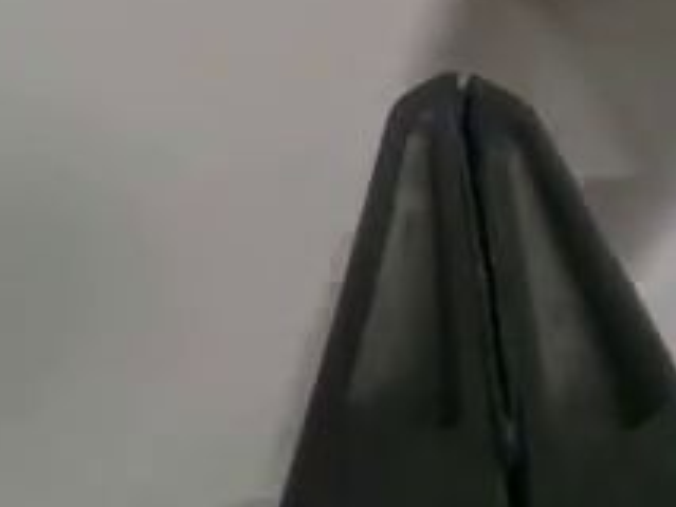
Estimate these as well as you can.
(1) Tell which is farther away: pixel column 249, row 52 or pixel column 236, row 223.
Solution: pixel column 236, row 223
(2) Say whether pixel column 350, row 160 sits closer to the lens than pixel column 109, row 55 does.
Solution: No.
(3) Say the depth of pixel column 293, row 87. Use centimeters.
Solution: 42.5
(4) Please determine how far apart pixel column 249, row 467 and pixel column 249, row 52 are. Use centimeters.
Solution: 31.5
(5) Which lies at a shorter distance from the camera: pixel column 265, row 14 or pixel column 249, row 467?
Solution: pixel column 265, row 14
